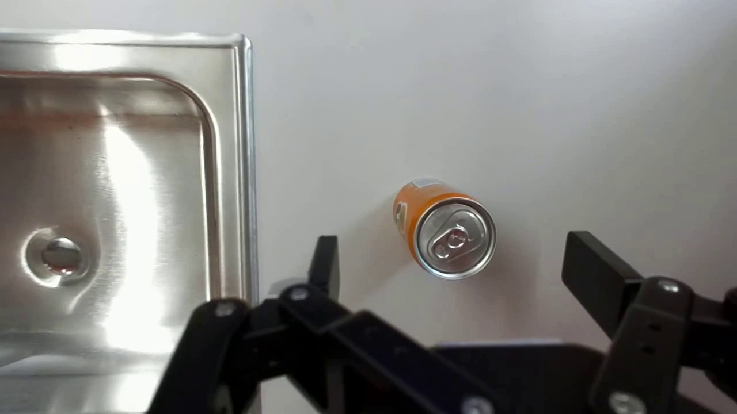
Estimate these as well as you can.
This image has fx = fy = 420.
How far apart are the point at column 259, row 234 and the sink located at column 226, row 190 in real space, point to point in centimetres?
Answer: 4.5
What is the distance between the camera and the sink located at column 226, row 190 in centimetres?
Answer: 34.6
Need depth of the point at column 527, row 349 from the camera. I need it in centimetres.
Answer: 9.5
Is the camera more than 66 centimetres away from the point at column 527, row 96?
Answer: No
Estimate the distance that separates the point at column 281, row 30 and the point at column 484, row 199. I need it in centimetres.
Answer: 21.8
